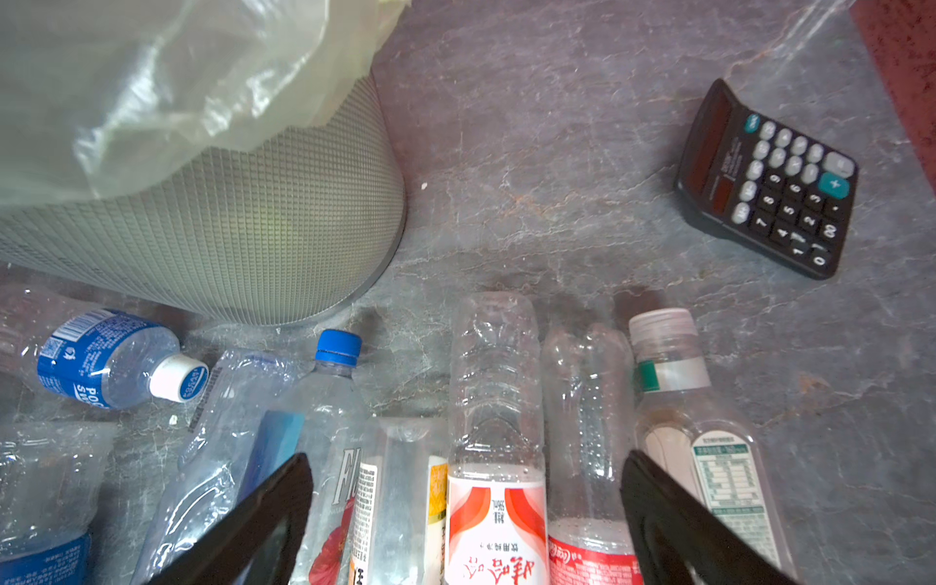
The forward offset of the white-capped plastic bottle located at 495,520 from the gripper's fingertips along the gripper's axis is 4.5 centimetres.
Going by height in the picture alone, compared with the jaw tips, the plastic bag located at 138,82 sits higher.
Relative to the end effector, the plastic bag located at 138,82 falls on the left.
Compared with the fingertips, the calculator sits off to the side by 24.9 centimetres right.
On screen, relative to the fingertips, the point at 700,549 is lower.
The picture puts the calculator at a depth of 27.2 centimetres.
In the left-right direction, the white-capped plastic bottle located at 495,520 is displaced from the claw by 1.7 centimetres right.
